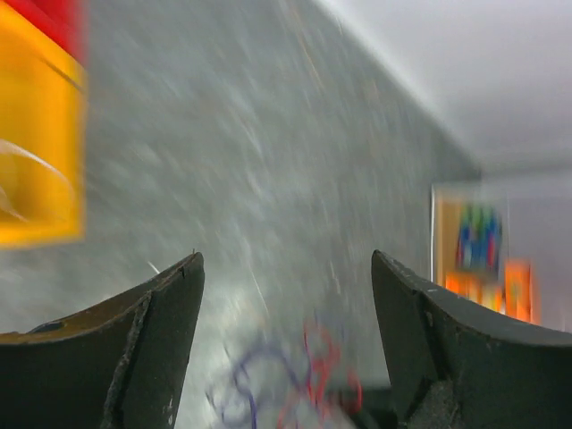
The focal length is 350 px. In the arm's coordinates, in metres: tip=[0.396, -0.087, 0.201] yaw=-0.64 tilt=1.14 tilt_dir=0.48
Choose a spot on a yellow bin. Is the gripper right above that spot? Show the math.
Yellow bin: at (42, 196)
Going straight down, the gripper lands at: (129, 254)
Gap right in the image: about -0.067 m
Gap up in the image: about 0.038 m
Image right, in the arm's axes = (cos(yaw), sin(yaw)) = (cos(-0.64), sin(-0.64)) = (0.802, -0.597)
Image up, in the arm's axes = (-sin(yaw), cos(yaw)) = (0.597, 0.802)
Move = gap right * image right + gap up * image up = -0.067 * (0.802, -0.597) + 0.038 * (0.597, 0.802) = (-0.031, 0.070) m
New position = tip + move = (0.396, -0.087) + (-0.031, 0.070) = (0.365, -0.017) m
Length of the move = sqrt((-0.031)^2 + 0.070^2) = 0.077 m
Lined up (within 0.02 m)? 0.077 >= 0.02, so no
